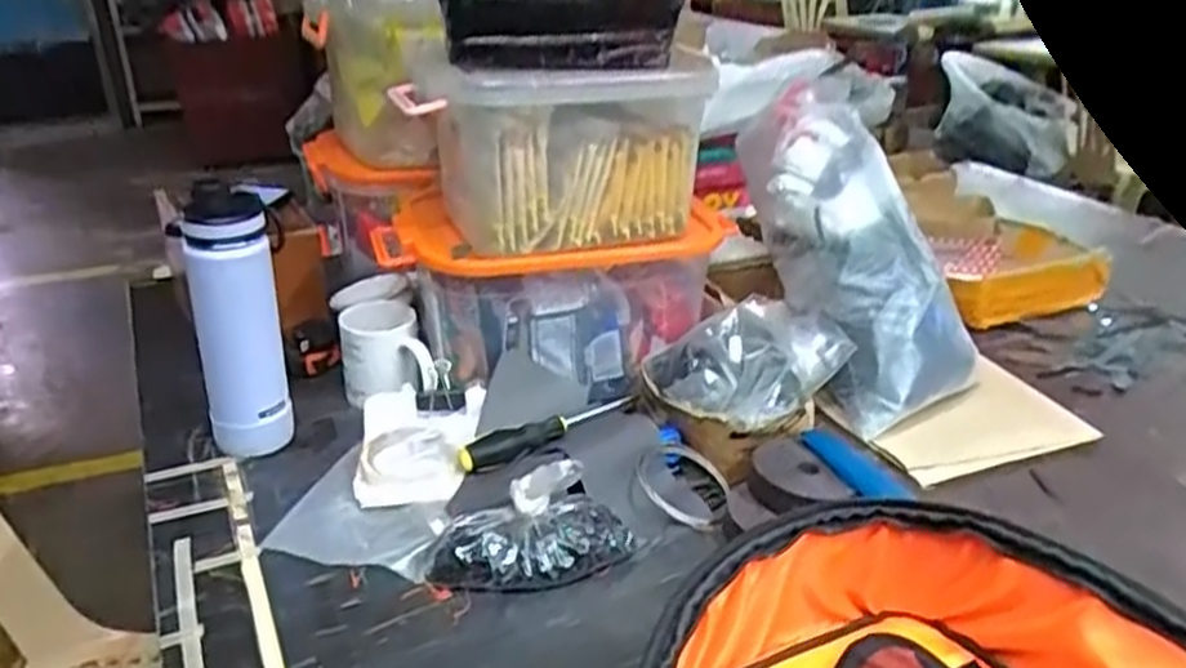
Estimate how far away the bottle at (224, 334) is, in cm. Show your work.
Edge pixels: (209, 180), (253, 458)
Actual size parallel to the image plane ≈ 26.7 cm
Size in pixels = sqrt((253 - 209)^2 + (458 - 180)^2) = 281 px
Focal length ≈ 890 px
Depth = focal length * actual size / size in pixels = 890 * 26.7 / 281 = 84.6 cm
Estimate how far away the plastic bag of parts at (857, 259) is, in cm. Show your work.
Edge pixels: (777, 94), (918, 410)
Actual size parallel to the image plane ≈ 38.1 cm
Size in pixels = sqrt((918 - 777)^2 + (410 - 94)^2) = 346 px
Depth = focal length * actual size / size in pixels = 890 * 38.1 / 346 = 98.0 cm
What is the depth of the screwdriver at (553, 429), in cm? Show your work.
Edge pixels: (458, 458), (636, 397)
Actual size parallel to the image plane ≈ 18.7 cm
Size in pixels = sqrt((636 - 458)^2 + (458 - 397)^2) = 188 px
Depth = focal length * actual size / size in pixels = 890 * 18.7 / 188 = 88.5 cm
